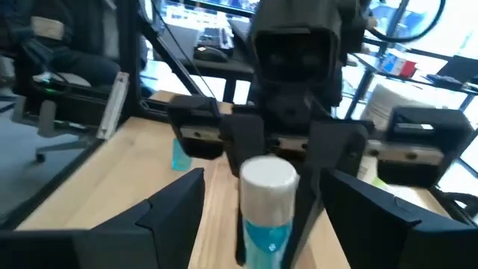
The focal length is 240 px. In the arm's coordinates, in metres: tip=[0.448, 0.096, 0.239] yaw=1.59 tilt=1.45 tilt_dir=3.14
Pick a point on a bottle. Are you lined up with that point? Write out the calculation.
Bottle: at (267, 223)
Spot straight below the gripper: (267, 174)
Error right in the image ≈ 0.000 m
Error up in the image ≈ -0.021 m
Image right, in the arm's axes = (cos(yaw), sin(yaw)) = (cos(1.59), sin(1.59)) = (-0.019, 1.000)
Image up, in the arm's axes = (-sin(yaw), cos(yaw)) = (-1.000, -0.019)
Move = error right × image right + error up × image up = 0.000 × (-0.019, 1.000) + (-0.021) × (-1.000, -0.019) = (0.021, 0.000) m
Goal = tip + move = (0.448, 0.096) + (0.021, 0.000) = (0.469, 0.096) m
Distance to move = √(0.021² + 0.000²) = 0.021 m
Lined up (within 0.02 m)? 0.021 ≥ 0.02, so no
